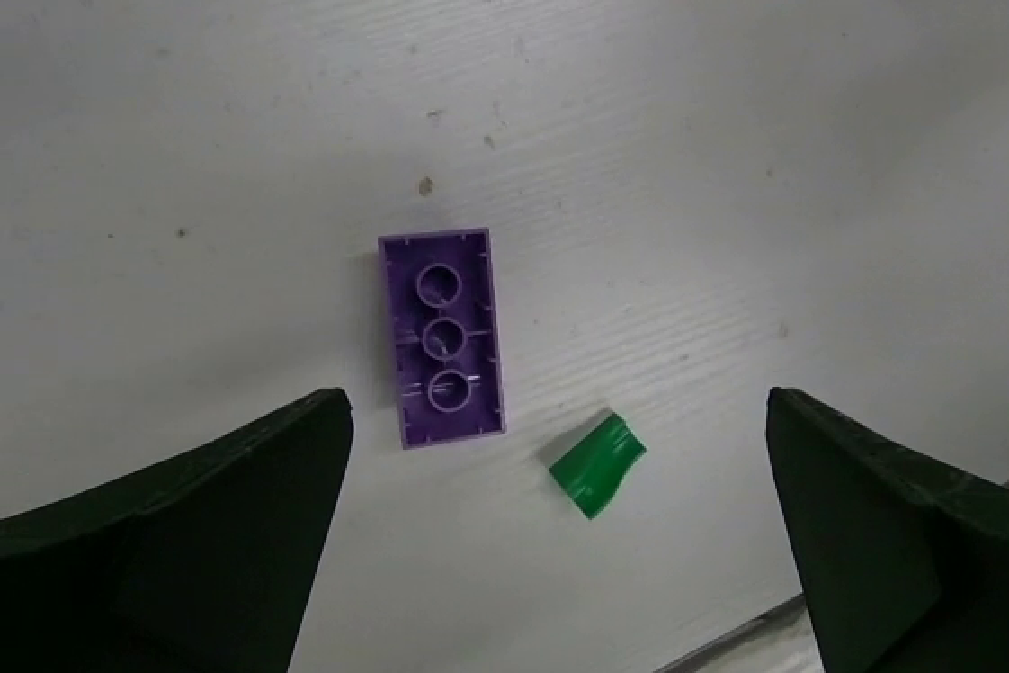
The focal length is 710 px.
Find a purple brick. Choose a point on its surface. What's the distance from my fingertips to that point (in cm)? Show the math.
Where the fingertips would meet: pixel (552, 403), depth ≈ 14.9 cm
Purple brick: pixel (437, 272), depth ≈ 20.4 cm
Forward = object depth − fingertip depth = 20.4 − 14.9 = 5.5 cm
Right of the fingertips ≈ -3.5 cm
Down from the fingertips ≈ -3.2 cm
Total distance = √(forward² + right² + down²) = √(5.5² + (-3.5)² + (-3.2)²) = 7.3 cm
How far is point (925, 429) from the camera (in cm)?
30.2
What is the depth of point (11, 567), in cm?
6.3
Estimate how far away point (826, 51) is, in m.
0.254
